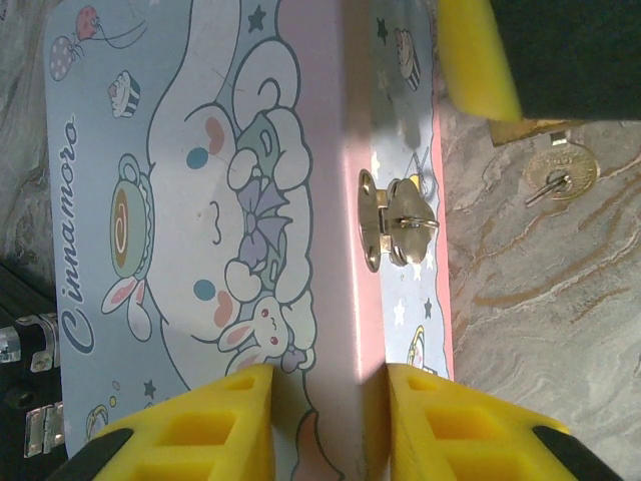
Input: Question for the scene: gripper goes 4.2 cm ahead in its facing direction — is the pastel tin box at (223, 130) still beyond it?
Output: no
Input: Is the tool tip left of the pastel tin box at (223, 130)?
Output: no
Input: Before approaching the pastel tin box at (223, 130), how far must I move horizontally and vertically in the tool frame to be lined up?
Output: left: 2.5 cm and up: 5.5 cm
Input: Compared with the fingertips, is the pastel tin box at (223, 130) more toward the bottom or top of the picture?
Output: top
